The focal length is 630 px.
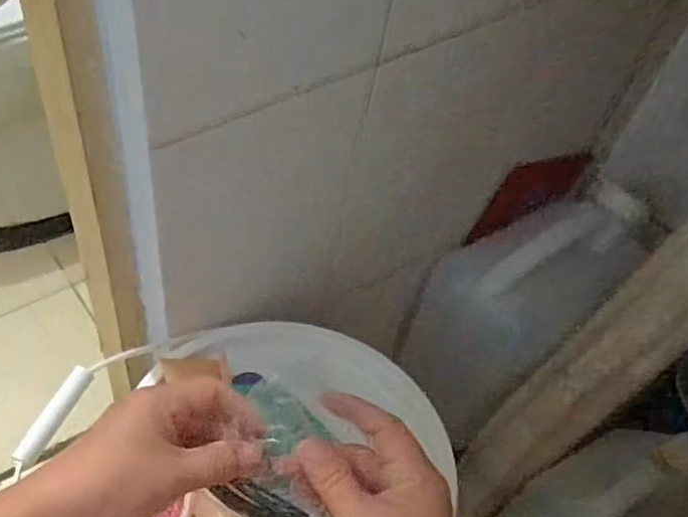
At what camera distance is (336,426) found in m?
0.353

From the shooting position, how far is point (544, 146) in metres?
0.857

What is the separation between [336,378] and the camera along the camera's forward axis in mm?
603

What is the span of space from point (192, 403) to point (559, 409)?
55.2 centimetres

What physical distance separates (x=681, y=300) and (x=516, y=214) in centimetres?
20.9

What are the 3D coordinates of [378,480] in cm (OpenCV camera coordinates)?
(1.6, 12.0, 33.5)

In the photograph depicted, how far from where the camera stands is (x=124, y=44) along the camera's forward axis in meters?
0.382

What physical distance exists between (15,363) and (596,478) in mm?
868

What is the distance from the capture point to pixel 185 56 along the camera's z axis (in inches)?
16.06

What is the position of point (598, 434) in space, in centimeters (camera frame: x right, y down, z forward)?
(27.5, 20.6, 76.6)

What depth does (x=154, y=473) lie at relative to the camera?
285 mm

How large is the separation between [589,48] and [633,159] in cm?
18.5

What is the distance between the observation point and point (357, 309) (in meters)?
0.783

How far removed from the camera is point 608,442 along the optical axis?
757mm

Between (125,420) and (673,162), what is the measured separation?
30.82 inches

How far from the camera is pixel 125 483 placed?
0.273 metres

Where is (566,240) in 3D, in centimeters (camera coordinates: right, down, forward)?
(24.1, -0.9, 81.4)
